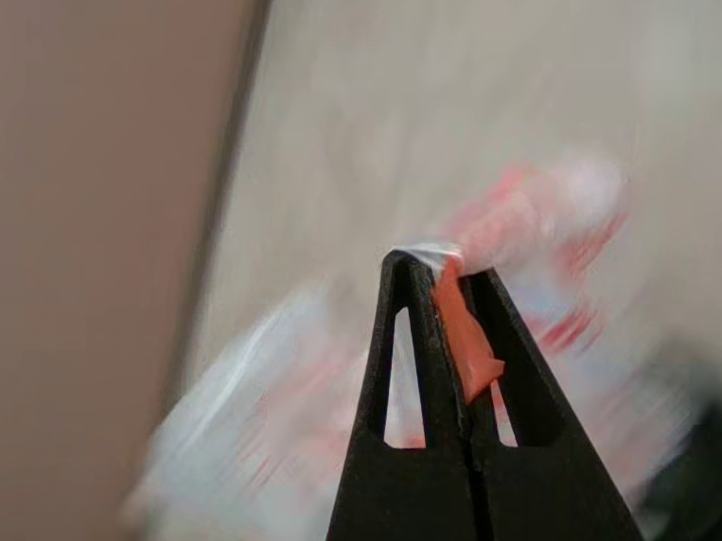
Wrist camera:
point (409, 204) z distance from camera: 0.892 meters
camera depth of point (68, 221): 0.767 meters
est. distance point (409, 204) to point (631, 67): 0.351 meters
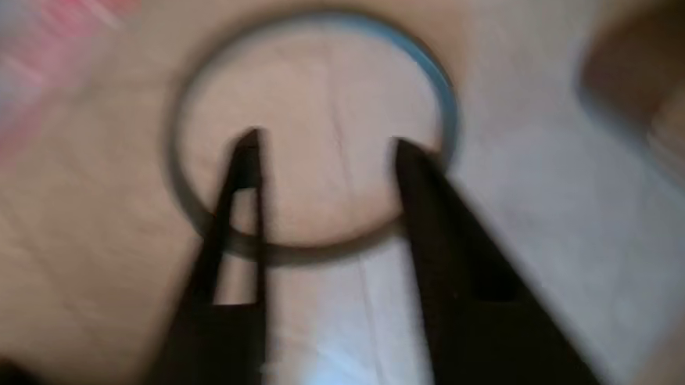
point (349, 67) z distance from camera: 0.397 meters
camera depth of point (167, 213): 0.447 meters
est. distance point (501, 162) to point (59, 241): 0.421 meters
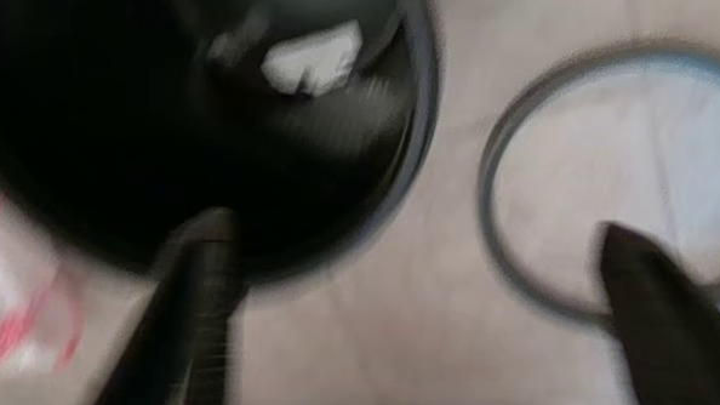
point (36, 50) z distance from camera: 0.449 meters
camera depth of point (121, 298): 0.763 meters
est. distance point (152, 83) to point (398, 245): 0.260 meters
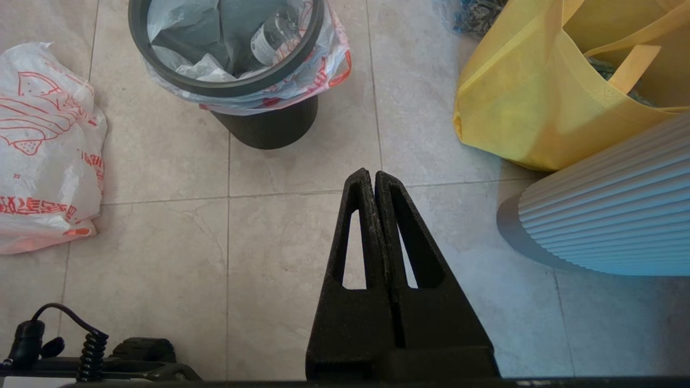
point (517, 223) z distance from camera: 0.571 meters
camera depth of point (549, 153): 0.526 meters
est. distance point (19, 248) to point (543, 152): 0.894 meters
